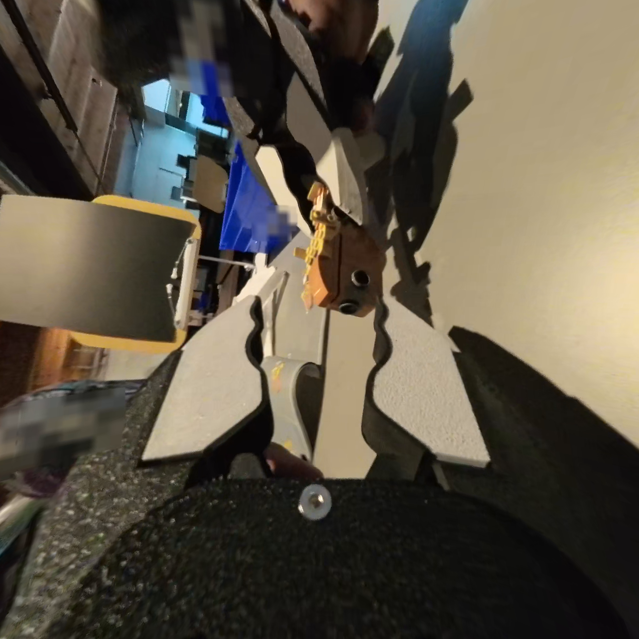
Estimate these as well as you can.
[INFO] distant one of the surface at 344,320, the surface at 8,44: The surface at 8,44
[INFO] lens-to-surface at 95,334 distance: 0.594 meters
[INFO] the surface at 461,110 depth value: 0.173 meters
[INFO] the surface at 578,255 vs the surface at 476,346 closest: The surface at 578,255
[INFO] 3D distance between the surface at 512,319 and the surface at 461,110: 0.142 meters
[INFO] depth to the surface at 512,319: 0.128 meters
